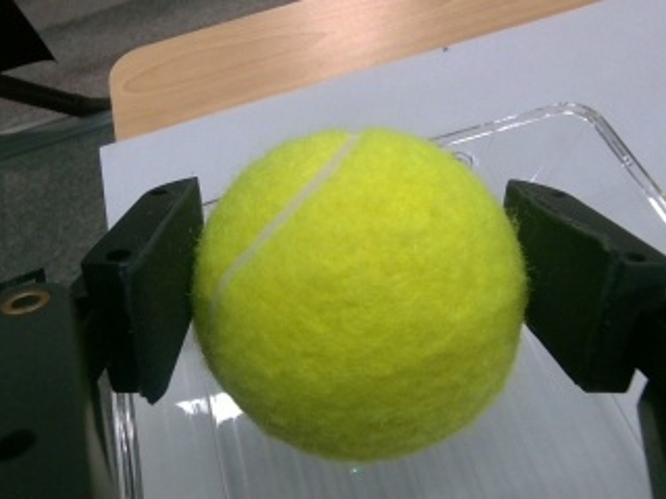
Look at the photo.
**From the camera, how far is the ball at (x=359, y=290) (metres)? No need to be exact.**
About 0.08 m.

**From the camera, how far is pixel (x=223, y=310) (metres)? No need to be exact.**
About 0.09 m.

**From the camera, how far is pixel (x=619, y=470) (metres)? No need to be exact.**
About 0.16 m.

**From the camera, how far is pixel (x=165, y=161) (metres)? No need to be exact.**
About 0.24 m.

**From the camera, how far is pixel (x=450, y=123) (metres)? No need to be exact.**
About 0.23 m.

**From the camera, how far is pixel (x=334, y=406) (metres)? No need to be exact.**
About 0.08 m.

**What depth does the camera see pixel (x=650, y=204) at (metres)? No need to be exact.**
I'd say 0.13 m.

